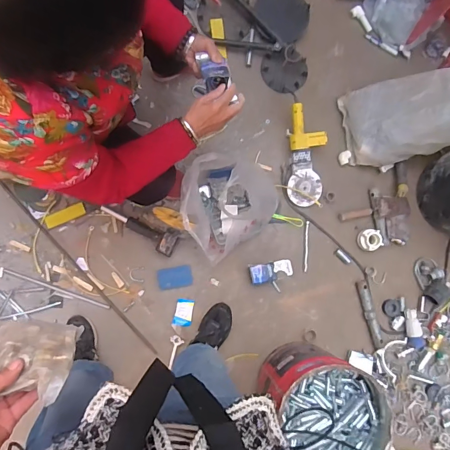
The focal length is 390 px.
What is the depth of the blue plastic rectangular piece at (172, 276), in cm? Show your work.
Edges: (157, 281), (192, 274)
Real size ≈ 11.1 cm
Size in pixels = sqrt((192 - 157)^2 + (281 - 274)^2) = 36 px
Distance = focal length * real size / size in pixels = 390 * 11.1 / 36 = 120.2 cm
